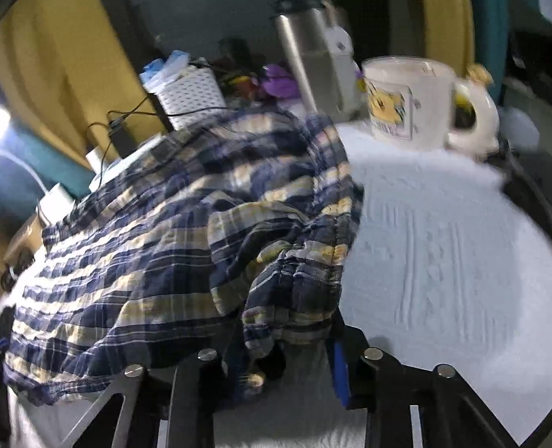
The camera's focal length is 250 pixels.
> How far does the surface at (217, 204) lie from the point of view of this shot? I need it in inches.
Depth: 6.4 in.
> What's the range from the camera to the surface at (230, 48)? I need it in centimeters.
Around 44.0 cm.
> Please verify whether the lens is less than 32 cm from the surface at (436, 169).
Yes.
